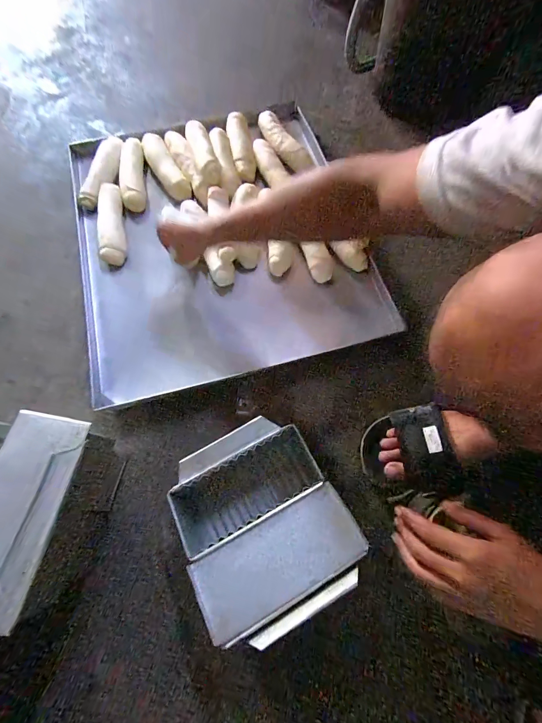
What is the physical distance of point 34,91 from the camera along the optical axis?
2.934 ft

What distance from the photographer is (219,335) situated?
617 mm

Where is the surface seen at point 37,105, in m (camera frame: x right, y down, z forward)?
(-0.630, -0.690, 0.879)

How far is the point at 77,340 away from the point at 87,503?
335mm

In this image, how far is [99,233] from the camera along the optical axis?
2.126 ft

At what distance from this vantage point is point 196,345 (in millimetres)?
598

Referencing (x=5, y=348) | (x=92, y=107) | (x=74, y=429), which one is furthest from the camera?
(x=92, y=107)

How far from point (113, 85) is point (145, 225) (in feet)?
1.708

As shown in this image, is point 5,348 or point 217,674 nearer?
point 217,674

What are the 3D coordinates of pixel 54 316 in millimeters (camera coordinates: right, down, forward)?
(-452, -94, 681)

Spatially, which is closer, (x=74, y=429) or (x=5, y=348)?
(x=74, y=429)

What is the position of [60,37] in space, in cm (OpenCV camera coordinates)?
(-63.9, -98.2, 99.1)

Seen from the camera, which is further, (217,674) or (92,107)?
(92,107)

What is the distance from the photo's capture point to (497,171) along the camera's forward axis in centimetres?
20.8

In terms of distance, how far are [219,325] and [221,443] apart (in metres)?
0.246

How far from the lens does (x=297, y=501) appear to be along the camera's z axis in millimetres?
426

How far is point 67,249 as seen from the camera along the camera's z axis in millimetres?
732

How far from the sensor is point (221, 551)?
406 mm

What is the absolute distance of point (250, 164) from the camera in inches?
28.55

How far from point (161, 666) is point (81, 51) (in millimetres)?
1509

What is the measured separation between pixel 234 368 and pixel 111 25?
1.184 metres

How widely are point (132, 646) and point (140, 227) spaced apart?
753mm

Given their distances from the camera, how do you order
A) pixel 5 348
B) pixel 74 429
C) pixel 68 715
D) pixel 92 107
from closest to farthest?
pixel 74 429, pixel 68 715, pixel 5 348, pixel 92 107
